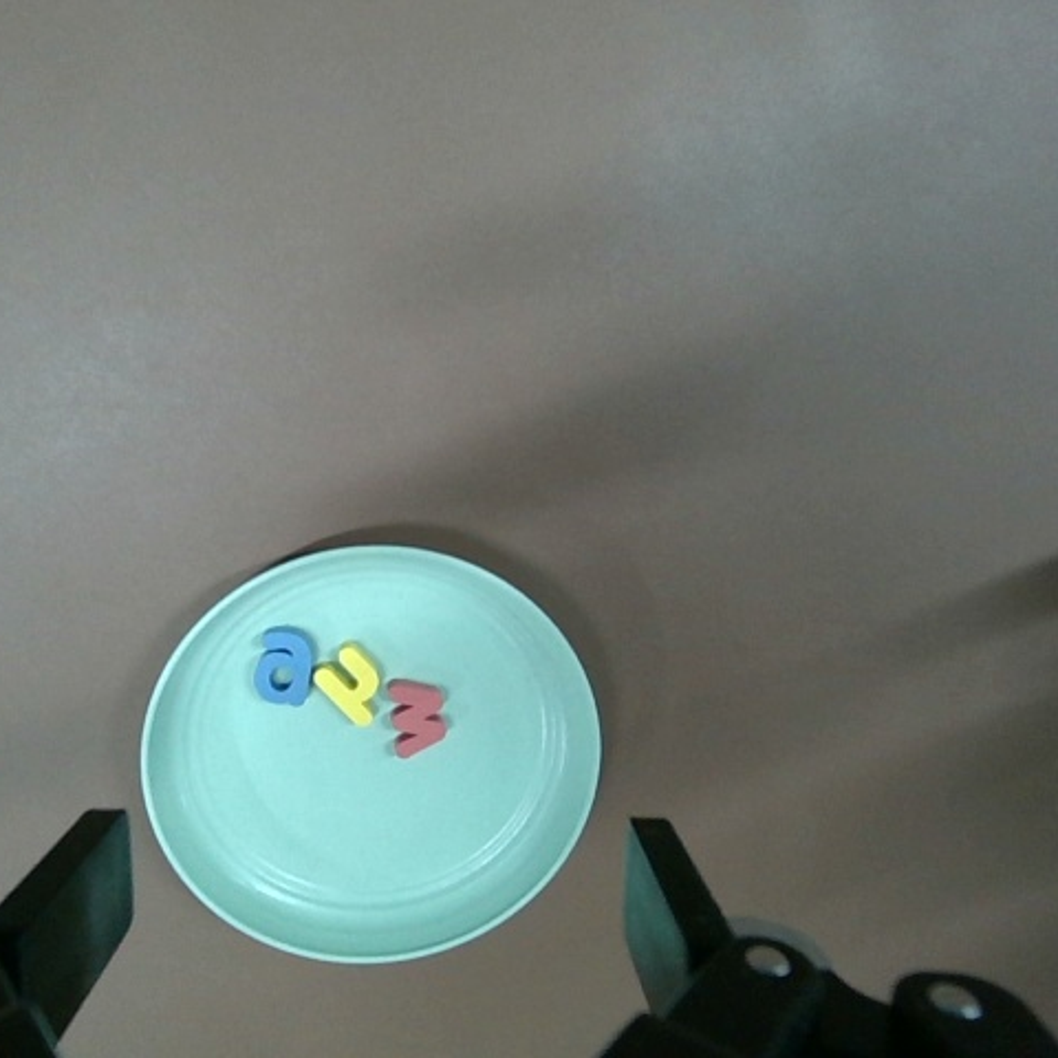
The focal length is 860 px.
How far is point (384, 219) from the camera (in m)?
0.34
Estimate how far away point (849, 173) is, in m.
0.36
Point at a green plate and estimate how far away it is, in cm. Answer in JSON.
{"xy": [342, 849], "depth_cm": 40.2}
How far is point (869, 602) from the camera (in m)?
0.40
